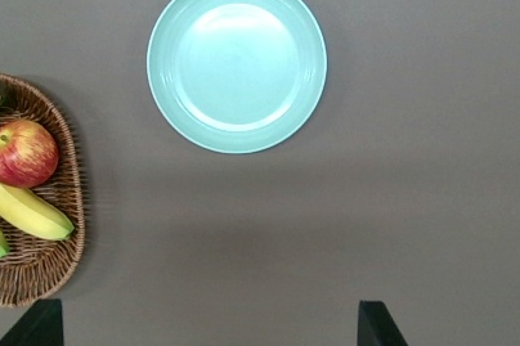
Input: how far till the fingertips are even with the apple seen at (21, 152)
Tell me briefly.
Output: Something like 36.2 centimeters.
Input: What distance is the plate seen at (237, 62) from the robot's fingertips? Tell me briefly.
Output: The fingertips are 42.0 centimeters from the plate seen at (237, 62).
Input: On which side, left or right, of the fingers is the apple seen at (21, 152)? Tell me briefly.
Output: Left for the apple seen at (21, 152).
